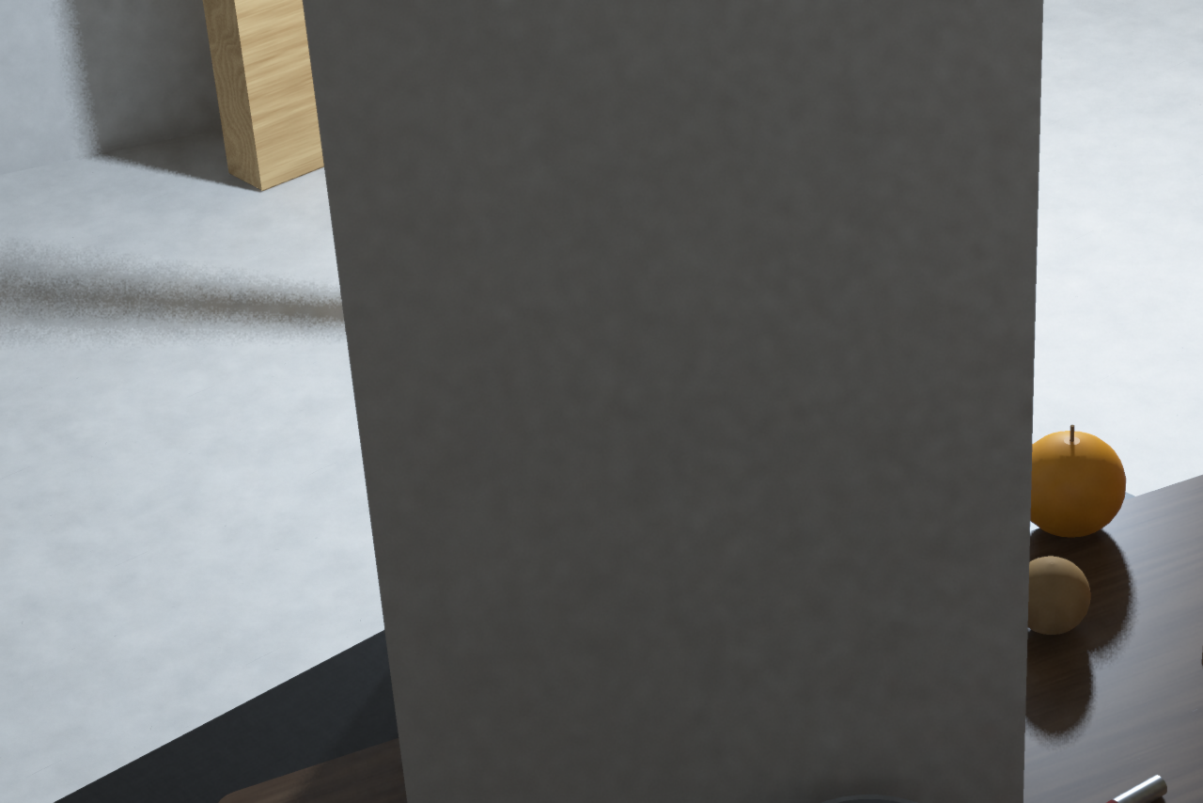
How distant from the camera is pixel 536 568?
3.512 feet

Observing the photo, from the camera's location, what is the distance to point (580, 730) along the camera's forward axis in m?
1.115

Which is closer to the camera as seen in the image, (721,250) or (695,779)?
(721,250)

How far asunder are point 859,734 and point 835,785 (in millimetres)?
29

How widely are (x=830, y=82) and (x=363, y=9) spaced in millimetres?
179

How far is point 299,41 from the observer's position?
3419 mm

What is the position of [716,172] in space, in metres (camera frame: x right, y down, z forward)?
(0.045, -0.088, 0.985)

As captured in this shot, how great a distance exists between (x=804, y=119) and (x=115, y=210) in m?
2.585

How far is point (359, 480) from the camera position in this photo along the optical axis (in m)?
2.810

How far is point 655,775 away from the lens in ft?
3.710

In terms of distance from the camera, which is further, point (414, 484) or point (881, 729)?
point (881, 729)

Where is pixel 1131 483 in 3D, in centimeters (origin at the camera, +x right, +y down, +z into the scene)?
(56.2, 8.7, 270.5)

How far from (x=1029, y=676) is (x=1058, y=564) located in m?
0.063

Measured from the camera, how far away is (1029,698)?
1.351m

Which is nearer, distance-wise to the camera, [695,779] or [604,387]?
[604,387]

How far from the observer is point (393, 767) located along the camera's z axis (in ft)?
4.380

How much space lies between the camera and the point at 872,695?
1.118 meters
